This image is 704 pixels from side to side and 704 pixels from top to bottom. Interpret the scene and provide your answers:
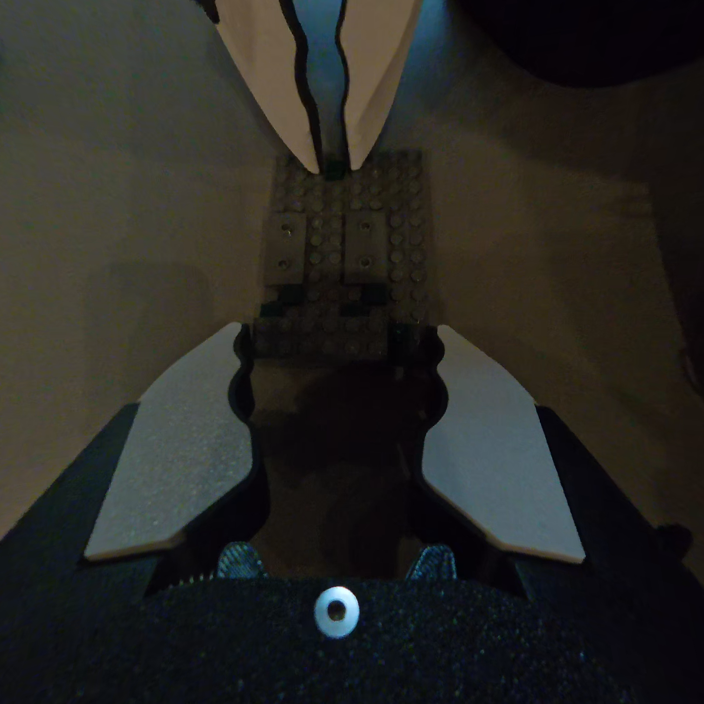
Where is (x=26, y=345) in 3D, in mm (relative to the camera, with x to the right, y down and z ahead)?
(-138, -3, 155)

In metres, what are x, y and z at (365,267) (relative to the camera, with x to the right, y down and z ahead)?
(0.005, -0.033, 0.147)

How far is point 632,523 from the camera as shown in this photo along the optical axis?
0.07 metres

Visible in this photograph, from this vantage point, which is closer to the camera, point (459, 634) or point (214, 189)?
point (459, 634)

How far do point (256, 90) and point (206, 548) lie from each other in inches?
5.69

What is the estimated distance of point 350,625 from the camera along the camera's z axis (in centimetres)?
5.0

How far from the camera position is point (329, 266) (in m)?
0.15

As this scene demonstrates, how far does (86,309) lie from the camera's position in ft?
0.52

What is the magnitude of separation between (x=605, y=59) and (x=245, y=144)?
0.16 meters

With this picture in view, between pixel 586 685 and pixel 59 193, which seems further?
pixel 59 193

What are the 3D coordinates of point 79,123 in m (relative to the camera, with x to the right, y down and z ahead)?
(-0.133, -0.111, 0.180)

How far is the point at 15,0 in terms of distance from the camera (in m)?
0.20

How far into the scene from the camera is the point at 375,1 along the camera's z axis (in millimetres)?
116

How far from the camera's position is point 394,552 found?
0.13m

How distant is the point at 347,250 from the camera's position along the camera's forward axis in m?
0.15

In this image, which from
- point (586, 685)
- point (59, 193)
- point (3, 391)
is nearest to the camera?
point (586, 685)

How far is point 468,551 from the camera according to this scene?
0.07 m

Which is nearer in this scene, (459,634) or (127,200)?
(459,634)

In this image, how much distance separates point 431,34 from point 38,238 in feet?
0.68

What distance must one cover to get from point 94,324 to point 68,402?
0.03 meters

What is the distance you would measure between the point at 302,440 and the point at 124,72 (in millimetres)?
203

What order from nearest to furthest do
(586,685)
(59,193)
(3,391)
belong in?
(586,685), (3,391), (59,193)

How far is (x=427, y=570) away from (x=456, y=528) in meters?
0.01
